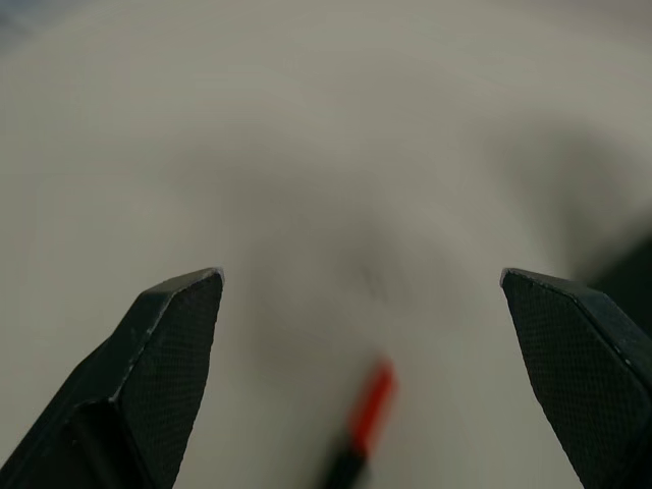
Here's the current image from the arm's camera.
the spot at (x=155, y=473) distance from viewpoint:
6.4 cm
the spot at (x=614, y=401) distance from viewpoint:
6.1 cm
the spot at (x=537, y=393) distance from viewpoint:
8.6 cm
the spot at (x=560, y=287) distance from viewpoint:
7.9 cm
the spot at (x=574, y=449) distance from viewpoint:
7.2 cm
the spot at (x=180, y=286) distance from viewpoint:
7.9 cm
